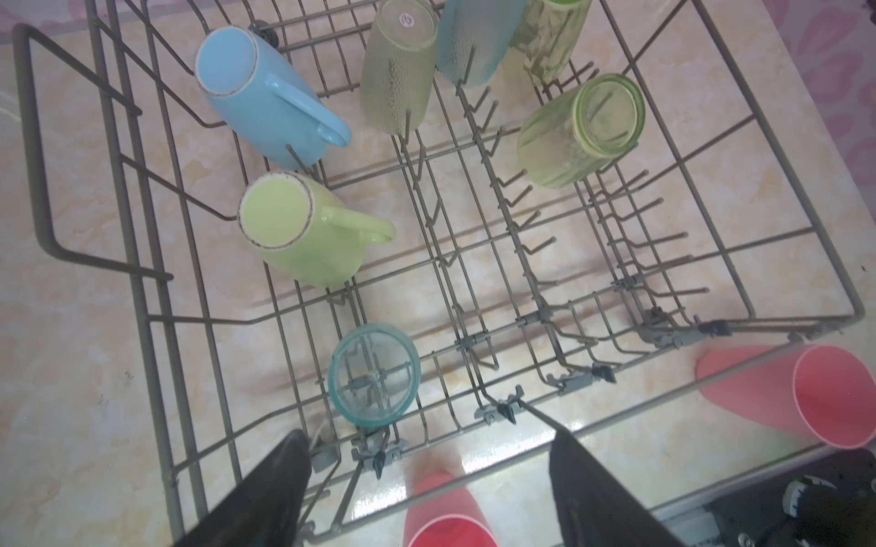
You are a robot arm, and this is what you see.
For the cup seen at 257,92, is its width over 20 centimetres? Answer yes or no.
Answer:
No.
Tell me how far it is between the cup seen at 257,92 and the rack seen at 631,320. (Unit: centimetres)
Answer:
42.8 centimetres.
